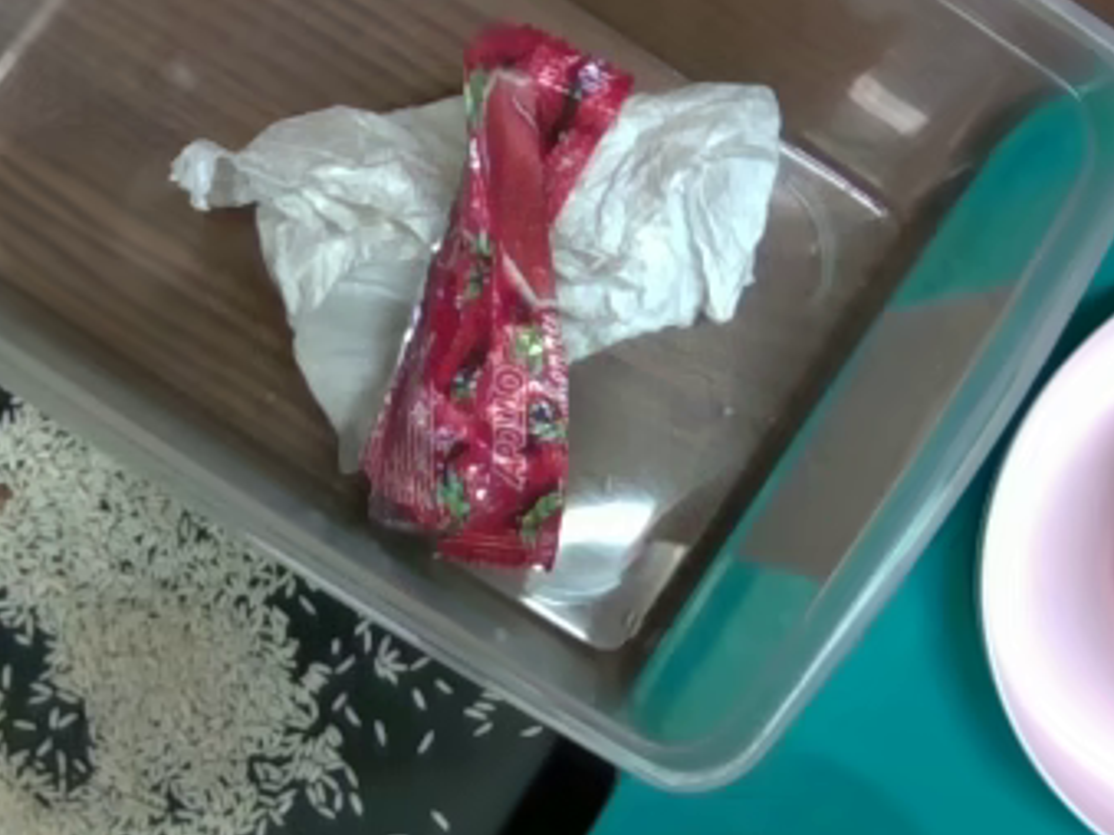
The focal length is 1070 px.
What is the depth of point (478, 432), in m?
0.266
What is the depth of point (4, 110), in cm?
31.6
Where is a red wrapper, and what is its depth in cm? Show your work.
Position in the image: (464, 465)
Endpoints: (451, 558), (534, 32)
Size in the image = sqrt((534 - 451)^2 + (558 - 32)^2) = 533 px
True size ≈ 13.3 cm
Depth = focal length * true size / size in the image = 1070 * 13.3 / 533 = 26.7 cm
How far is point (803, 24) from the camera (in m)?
0.293
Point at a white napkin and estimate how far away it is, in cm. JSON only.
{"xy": [349, 175], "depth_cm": 26.0}
